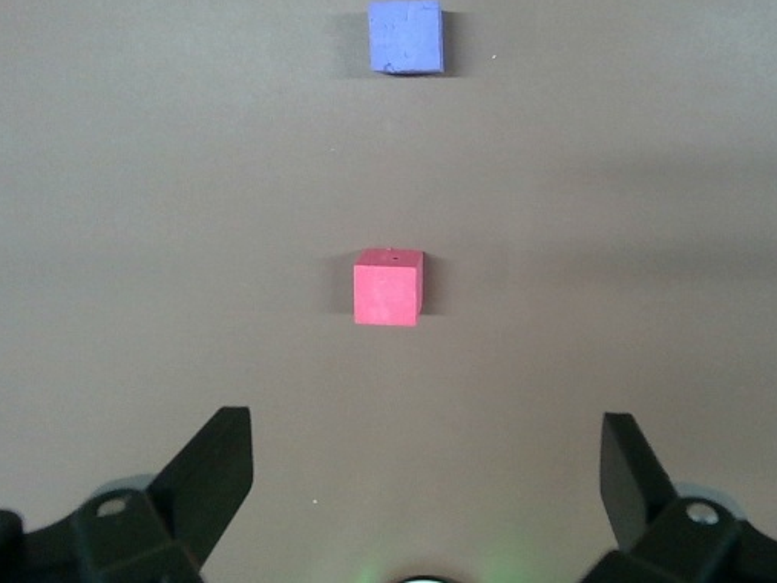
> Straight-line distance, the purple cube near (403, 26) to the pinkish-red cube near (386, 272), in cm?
Approximately 22.2 centimetres.
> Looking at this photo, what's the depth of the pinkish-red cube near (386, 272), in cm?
The camera is 55.9 centimetres from the pinkish-red cube near (386, 272).
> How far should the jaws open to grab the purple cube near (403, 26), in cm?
I'd say 6.2 centimetres.
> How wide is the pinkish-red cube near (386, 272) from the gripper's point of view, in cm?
6.5 centimetres wide.
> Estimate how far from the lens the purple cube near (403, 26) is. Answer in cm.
51.1 centimetres from the camera.
